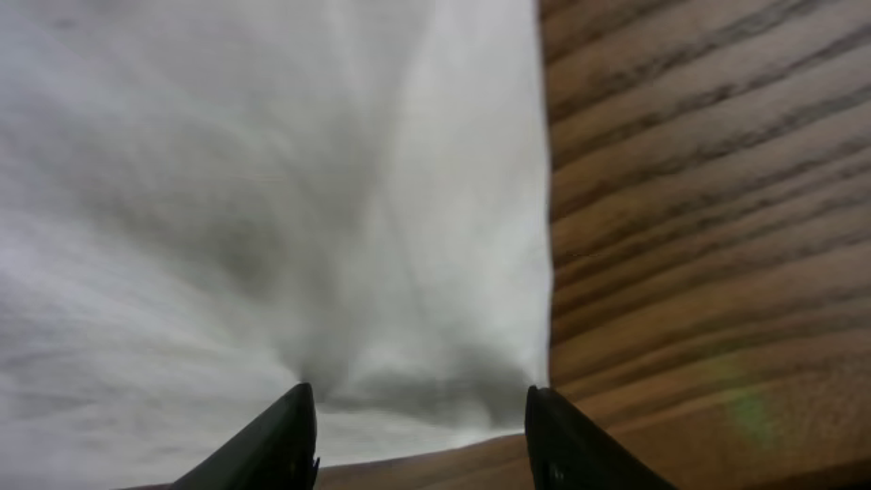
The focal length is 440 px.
**Where along the depth axis is the white cloth at (274, 154), counting from the camera? Round it. Spell it out.**
seven centimetres

**pointing at the white cloth at (274, 154): required horizontal and vertical move
Round it. Spell it out.**
two centimetres left and six centimetres up

